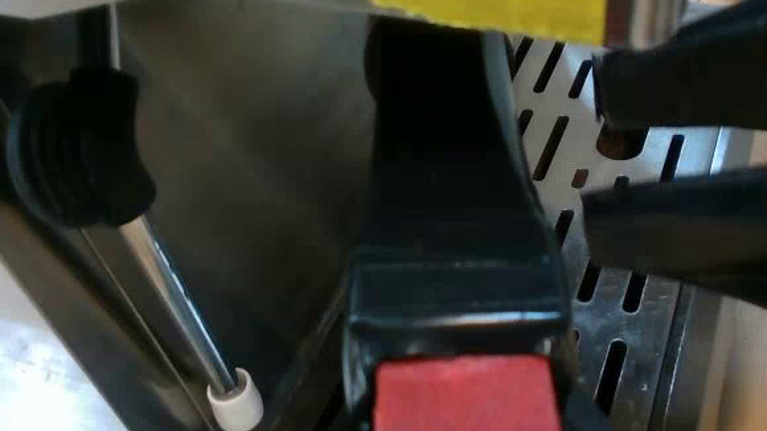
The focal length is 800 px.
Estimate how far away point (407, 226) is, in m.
0.10
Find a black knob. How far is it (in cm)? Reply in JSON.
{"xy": [73, 140], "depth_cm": 14.3}
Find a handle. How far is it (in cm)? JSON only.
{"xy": [450, 193], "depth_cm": 10.1}
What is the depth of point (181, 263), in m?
0.19
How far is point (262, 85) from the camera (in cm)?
20.3
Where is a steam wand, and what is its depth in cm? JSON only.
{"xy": [236, 402], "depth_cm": 21.2}
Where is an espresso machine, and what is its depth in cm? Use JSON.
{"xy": [251, 206], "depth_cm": 21.1}
